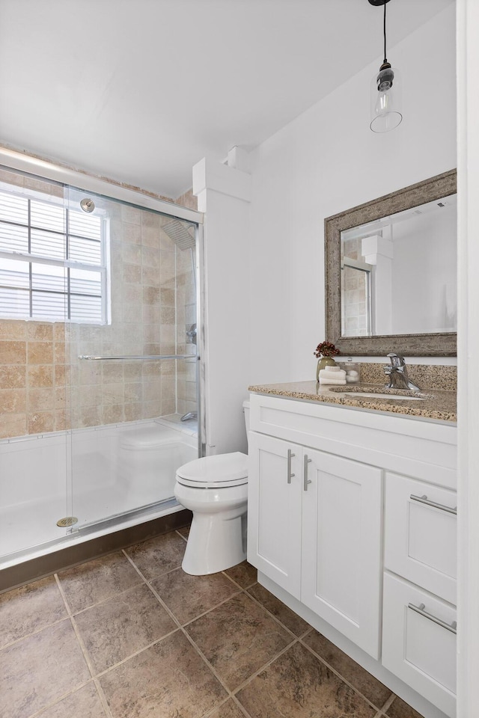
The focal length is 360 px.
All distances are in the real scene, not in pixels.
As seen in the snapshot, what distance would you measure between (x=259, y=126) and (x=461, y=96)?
209 cm

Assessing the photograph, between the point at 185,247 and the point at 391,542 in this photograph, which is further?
the point at 185,247

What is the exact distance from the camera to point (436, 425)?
3.25ft

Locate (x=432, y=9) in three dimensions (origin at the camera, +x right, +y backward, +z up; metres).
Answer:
(0.82, -1.51, 1.48)

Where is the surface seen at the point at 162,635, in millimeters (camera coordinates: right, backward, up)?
(-296, -1363, -1056)

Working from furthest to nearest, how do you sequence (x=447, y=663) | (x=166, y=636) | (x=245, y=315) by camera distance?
(x=245, y=315) → (x=166, y=636) → (x=447, y=663)

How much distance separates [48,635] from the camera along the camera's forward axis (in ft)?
4.47

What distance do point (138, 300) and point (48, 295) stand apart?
97 cm

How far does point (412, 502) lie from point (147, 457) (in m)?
1.61

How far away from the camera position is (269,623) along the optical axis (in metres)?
1.43

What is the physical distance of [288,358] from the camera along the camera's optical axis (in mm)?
2264

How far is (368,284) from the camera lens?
5.96 ft

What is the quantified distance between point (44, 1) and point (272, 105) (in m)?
1.17

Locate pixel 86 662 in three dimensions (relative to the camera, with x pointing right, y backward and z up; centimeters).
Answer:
(-54, -125, -106)

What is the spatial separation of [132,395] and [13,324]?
1.09 meters

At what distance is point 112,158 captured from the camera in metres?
2.65

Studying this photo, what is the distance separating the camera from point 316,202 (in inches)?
81.9

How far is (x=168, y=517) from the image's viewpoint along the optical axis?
6.98ft

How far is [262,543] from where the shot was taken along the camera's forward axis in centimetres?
158

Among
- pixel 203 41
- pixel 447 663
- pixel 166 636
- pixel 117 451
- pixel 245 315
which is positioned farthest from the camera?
pixel 245 315

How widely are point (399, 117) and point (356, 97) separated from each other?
28.0 inches

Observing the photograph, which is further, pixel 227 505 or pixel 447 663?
pixel 227 505

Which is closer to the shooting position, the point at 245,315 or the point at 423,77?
the point at 423,77
